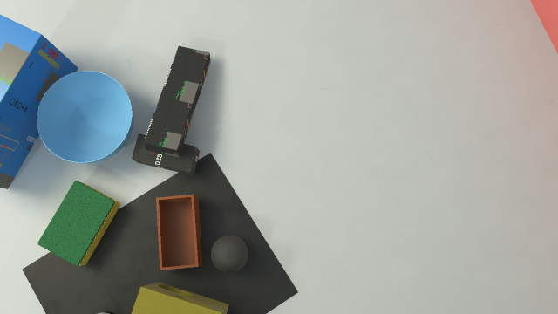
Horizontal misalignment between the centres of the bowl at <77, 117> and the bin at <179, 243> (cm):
22.8
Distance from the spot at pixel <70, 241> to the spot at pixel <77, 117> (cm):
20.5
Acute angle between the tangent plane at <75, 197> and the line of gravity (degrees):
90
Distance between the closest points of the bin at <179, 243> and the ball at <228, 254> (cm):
1.8
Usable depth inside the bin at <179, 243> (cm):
4.2
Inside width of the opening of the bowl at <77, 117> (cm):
14.4
